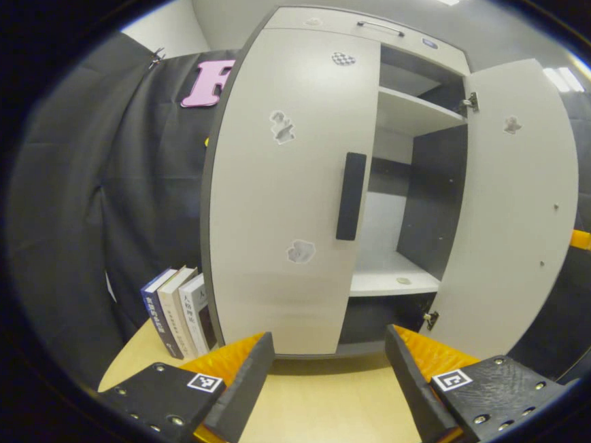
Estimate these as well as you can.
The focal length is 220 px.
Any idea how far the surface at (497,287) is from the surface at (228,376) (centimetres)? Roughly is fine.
Roughly 44 centimetres.
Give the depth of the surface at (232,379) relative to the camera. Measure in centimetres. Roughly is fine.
Roughly 8 centimetres.
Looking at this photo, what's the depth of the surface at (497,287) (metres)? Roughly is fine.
Roughly 0.25 metres.
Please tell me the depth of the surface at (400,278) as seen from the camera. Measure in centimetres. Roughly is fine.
Roughly 48 centimetres.
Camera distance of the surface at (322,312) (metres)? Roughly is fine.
Roughly 0.41 metres.
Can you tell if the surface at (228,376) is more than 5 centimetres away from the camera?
Yes.
